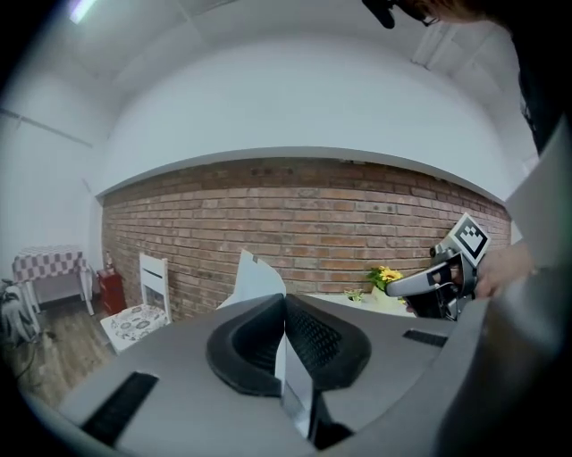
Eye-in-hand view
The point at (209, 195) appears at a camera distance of 70.6 centimetres.
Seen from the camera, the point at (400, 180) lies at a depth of 59.4 centimetres.
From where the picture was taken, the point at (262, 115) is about 53.6 centimetres away.
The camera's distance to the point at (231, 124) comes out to 55.2 centimetres.
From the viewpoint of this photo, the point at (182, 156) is 58.1 centimetres away.
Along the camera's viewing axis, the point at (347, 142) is 49.5 centimetres out.
